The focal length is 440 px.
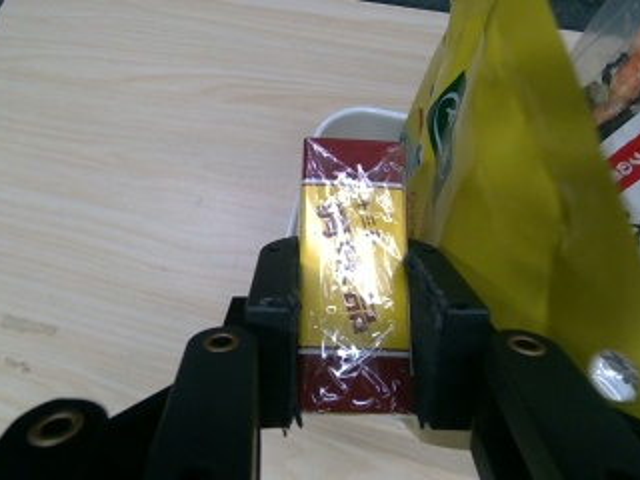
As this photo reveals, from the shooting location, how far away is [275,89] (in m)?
0.335

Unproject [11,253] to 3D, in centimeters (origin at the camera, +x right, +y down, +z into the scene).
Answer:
(-21.4, 0.9, 29.1)

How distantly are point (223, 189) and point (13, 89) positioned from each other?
0.655 ft

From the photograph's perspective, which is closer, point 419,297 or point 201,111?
point 419,297

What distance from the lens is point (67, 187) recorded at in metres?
0.307

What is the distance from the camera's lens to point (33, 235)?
296 mm

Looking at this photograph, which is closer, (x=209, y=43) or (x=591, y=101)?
(x=591, y=101)

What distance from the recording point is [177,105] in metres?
0.330

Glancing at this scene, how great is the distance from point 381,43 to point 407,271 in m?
0.301

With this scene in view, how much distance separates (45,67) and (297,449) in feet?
1.147

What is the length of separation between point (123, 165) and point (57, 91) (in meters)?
0.093

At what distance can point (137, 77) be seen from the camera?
1.114 feet

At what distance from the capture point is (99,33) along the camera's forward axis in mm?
355

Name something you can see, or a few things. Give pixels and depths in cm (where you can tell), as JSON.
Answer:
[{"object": "yellow bag", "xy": [521, 201]}, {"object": "wrapped red-and-gold box", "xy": [353, 271], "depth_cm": 9.7}]

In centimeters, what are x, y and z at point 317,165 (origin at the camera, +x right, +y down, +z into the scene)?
(-0.1, -1.9, 11.0)

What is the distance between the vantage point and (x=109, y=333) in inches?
10.75

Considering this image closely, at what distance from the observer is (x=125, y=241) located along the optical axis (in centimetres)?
29.4

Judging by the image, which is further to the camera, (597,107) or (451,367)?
(597,107)
